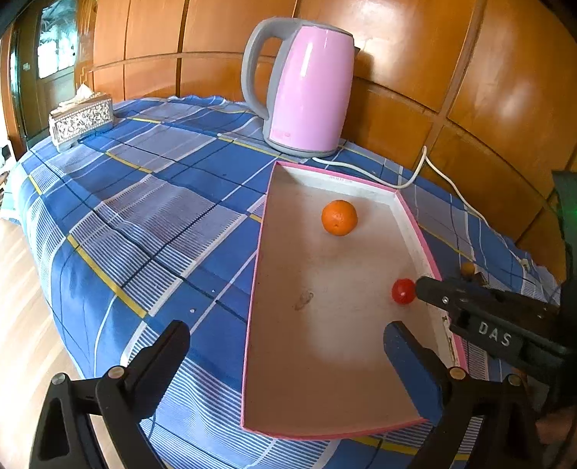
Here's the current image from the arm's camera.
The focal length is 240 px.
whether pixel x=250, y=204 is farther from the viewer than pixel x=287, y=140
No.
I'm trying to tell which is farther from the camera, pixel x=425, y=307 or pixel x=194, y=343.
Pixel x=425, y=307, I'd say.
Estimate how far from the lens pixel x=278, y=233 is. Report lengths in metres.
Maybe 0.244 m.
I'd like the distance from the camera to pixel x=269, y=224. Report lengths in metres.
I'd say 0.250 m.
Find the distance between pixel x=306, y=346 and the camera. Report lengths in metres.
0.163 m.
